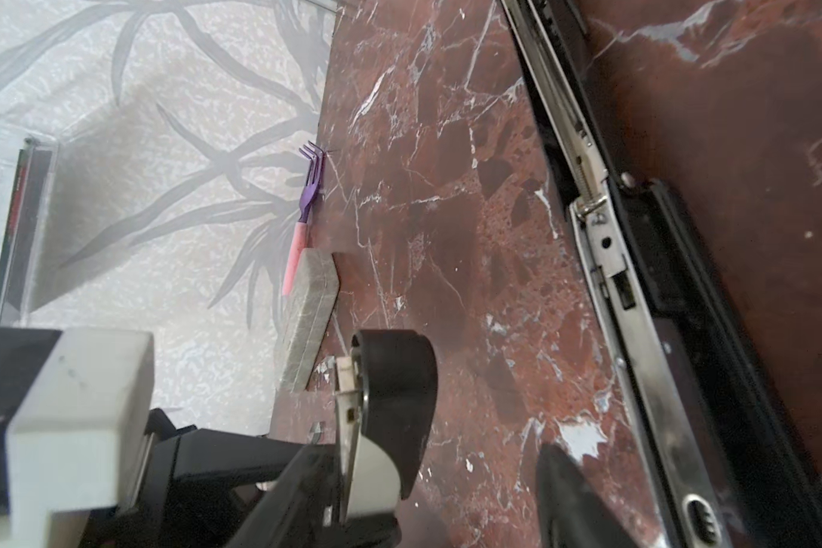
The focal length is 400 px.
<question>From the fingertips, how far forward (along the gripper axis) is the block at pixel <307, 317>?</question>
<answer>Approx. 29.2 cm.</answer>
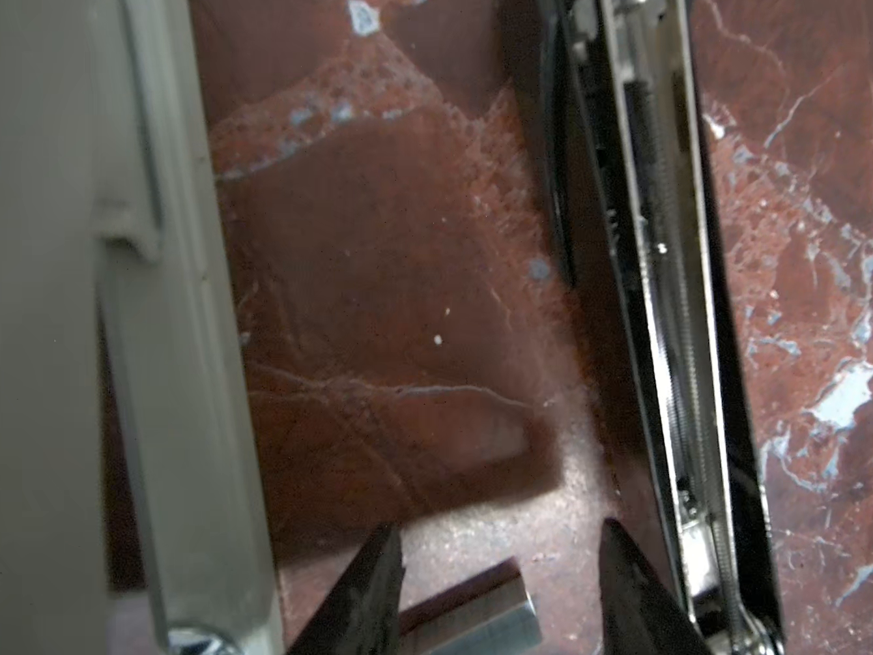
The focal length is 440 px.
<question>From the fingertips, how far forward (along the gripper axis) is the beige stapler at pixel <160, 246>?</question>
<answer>Approx. 1.2 cm.</answer>
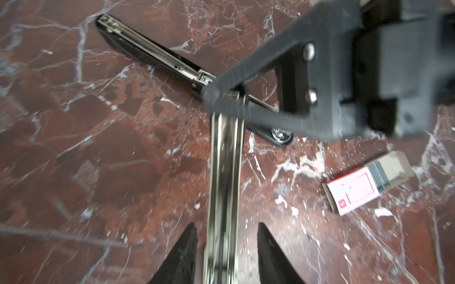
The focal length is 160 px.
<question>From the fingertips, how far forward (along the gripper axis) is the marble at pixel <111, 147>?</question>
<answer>Approx. 11.4 cm.</answer>
